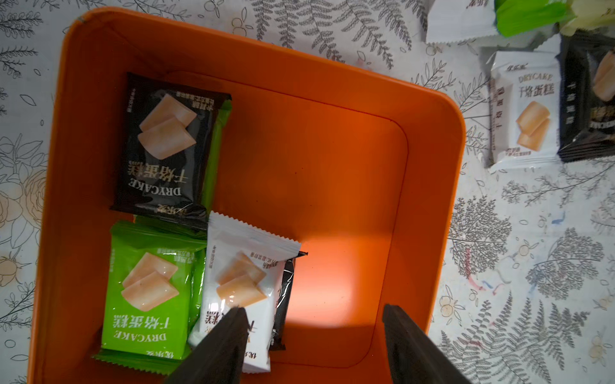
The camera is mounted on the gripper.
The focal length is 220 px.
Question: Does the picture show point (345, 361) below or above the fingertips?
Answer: below

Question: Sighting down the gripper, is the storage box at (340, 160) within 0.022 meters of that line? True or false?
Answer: false

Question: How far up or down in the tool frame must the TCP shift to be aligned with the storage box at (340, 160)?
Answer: up by 0.037 meters

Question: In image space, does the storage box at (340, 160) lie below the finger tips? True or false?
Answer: false

